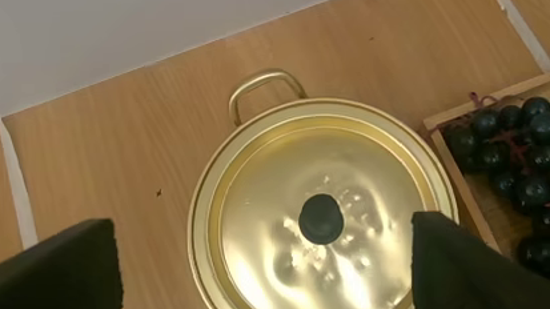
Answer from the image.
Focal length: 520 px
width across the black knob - 2.7 centimetres
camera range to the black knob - 31.1 centimetres
